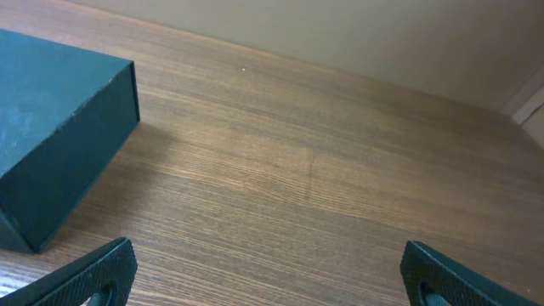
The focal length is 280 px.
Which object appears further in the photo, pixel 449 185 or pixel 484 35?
pixel 484 35

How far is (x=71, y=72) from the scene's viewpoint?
25.5cm

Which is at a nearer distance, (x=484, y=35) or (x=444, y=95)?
(x=484, y=35)

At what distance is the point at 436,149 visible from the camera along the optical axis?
45.2 cm

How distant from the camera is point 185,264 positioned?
231 mm

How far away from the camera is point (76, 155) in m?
0.233

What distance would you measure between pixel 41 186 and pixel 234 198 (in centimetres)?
16.1

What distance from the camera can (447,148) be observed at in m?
0.462

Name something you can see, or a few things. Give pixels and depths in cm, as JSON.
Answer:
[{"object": "pale wall", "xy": [383, 34], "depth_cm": 54.7}]

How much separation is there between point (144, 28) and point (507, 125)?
785mm

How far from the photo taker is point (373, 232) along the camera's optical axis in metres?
0.299

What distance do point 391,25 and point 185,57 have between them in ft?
1.307

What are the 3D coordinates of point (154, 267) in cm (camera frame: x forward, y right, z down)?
(22.4, -9.4, 9.4)

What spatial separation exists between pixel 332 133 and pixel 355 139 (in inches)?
1.45

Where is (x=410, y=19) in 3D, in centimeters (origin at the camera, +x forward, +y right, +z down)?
(52.5, 27.0, -25.3)

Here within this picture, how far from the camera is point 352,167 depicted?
37.1 centimetres

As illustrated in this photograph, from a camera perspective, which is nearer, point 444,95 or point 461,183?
point 461,183

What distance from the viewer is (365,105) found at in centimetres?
50.7
